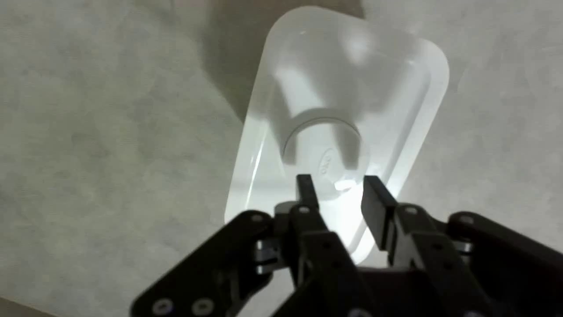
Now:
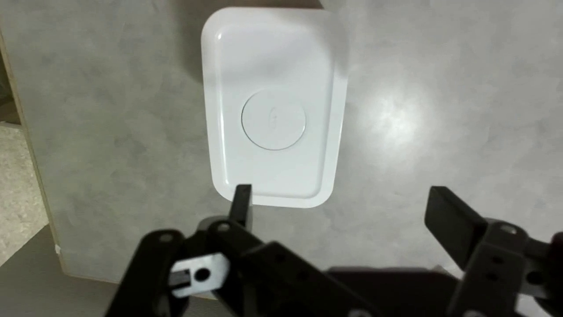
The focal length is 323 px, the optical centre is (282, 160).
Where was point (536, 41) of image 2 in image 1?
[543, 152]
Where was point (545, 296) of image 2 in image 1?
on the gripper
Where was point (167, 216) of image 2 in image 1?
[110, 236]
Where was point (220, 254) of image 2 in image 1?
on the gripper
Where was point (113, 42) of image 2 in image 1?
[110, 28]
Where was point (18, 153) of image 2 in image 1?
out of view
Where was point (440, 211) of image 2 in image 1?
on the gripper
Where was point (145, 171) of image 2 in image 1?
[101, 180]
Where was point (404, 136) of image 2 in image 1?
hidden
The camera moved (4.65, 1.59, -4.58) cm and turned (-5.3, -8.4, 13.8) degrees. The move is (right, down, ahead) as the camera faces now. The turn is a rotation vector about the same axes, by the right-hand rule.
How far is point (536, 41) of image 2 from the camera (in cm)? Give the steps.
In image 1: (543, 152)
Lens distortion: small
Corrected for the turn = (543, 152) rotated by (5.3, 8.4, -13.8) degrees = (622, 40)
Disparity in x = 622 - 536 = 86 px
Pixels from centre = 622 - 282 = 340 px
Depth = (focal length * move right - pixels from centre * move ahead) / disparity = (323 * 4.65 - 340 * (-4.58)) / 86 = (1501.95 - (-1557.2)) / 86 = 3059.15 / 86 = 35.6 cm
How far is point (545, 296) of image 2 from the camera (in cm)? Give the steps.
In image 1: it moves with the camera, so can't triangulate
Estimated depth ≈ 11.3 cm
